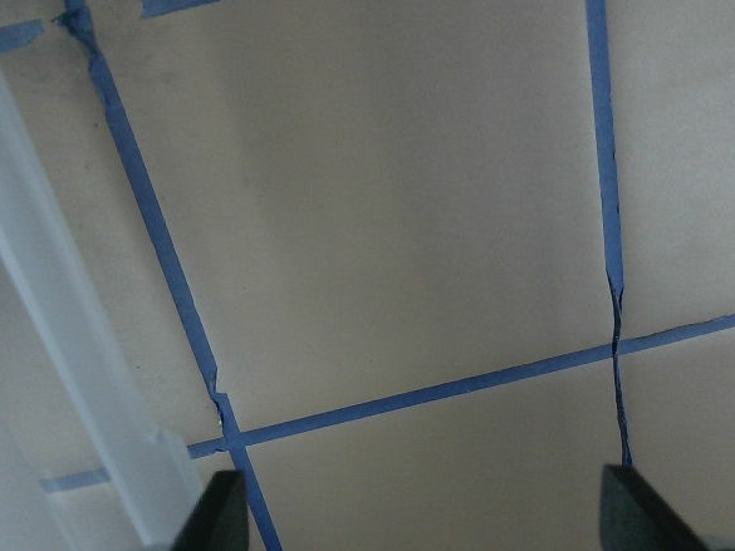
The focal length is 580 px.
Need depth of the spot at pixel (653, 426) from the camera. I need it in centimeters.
About 37.5 centimeters.

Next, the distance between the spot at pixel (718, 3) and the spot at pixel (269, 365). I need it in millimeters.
About 306 millimeters.

